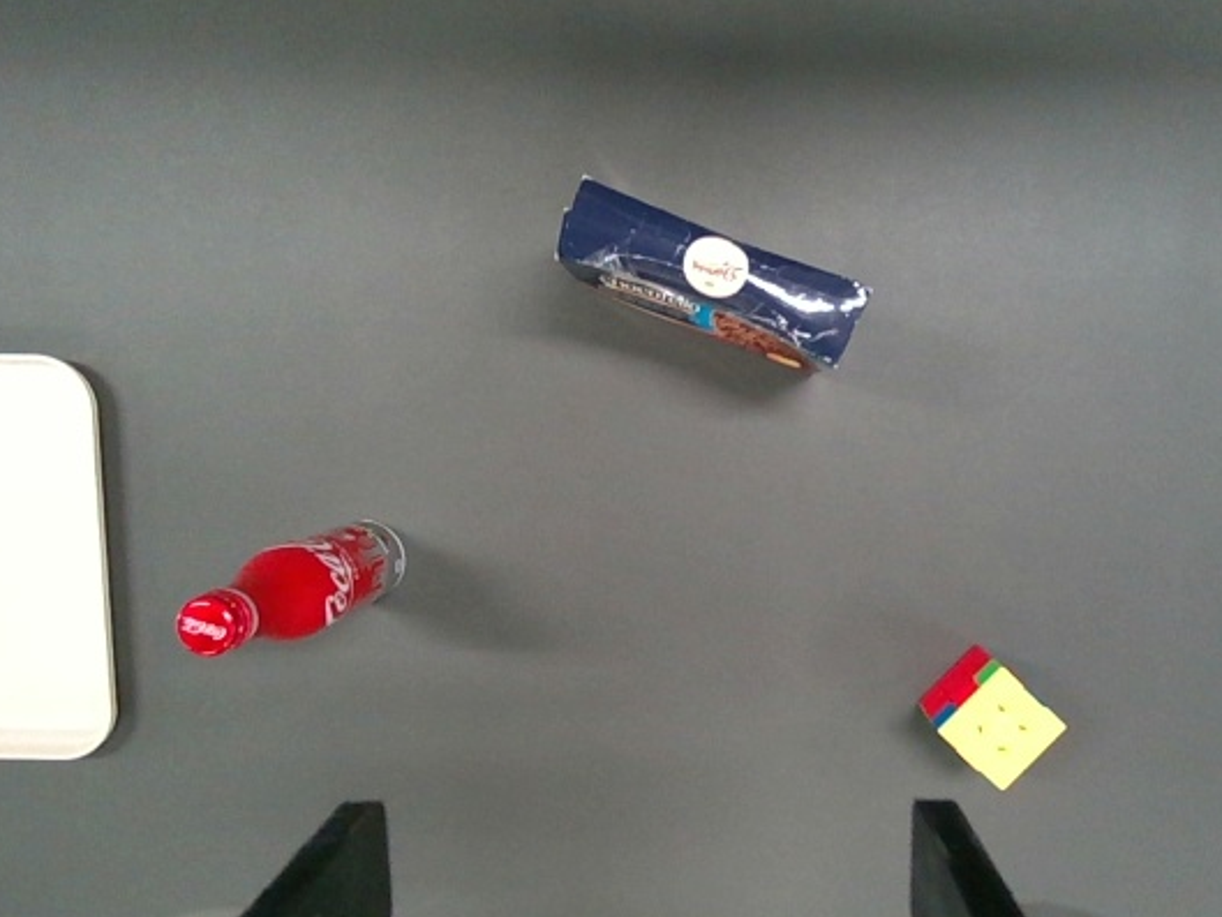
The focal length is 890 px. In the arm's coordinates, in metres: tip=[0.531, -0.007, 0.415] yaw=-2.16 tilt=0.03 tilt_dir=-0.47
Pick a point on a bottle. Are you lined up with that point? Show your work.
Bottle: pixel (294, 590)
Where the gripper would land: (688, 530)
Offset right in the picture ~ -0.199 m
Offset up in the picture ~ -0.012 m
Picture right, in the arm's axes = (cos(yaw), sin(yaw)) = (cos(-2.16), sin(-2.16)) = (-0.556, -0.831)
Picture up, in the arm's axes = (-sin(yaw), cos(yaw)) = (0.831, -0.556)
Move = offset right * picture right + offset up * picture up = -0.199 * (-0.556, -0.831) + (-0.012) * (0.831, -0.556) = (0.101, 0.172) m
Target = tip + move = (0.531, -0.007) + (0.101, 0.172) = (0.632, 0.165) m
Length of the move = sqrt(0.101**2 + 0.172**2) = 0.199 m
Lined up (within 0.02 m)? 0.199 >= 0.02, so no
